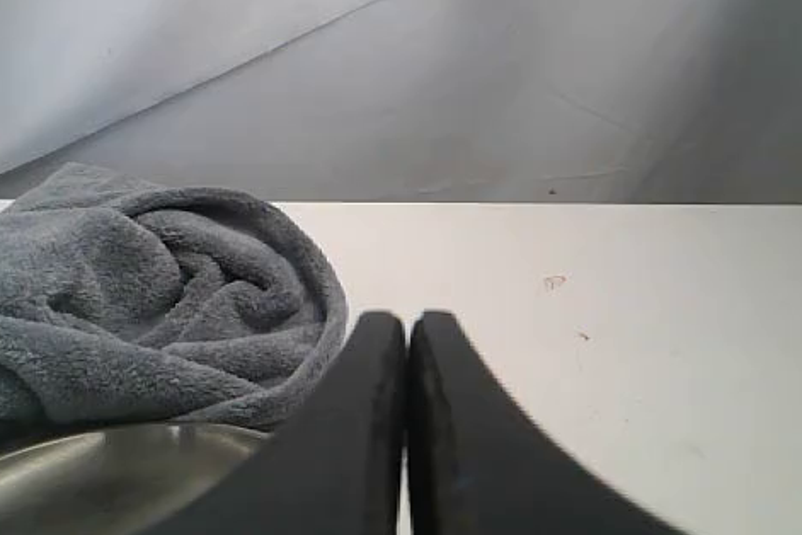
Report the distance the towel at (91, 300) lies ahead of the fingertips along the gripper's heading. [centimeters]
33.1 cm.

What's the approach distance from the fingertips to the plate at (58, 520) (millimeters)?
210 mm.

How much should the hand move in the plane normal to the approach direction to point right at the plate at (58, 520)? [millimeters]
Left by 153 mm / down by 208 mm.

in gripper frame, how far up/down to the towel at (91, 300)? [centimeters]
Down by 16.1 cm.

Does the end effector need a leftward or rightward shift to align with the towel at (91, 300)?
Left.

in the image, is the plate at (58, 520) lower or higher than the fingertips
Lower.

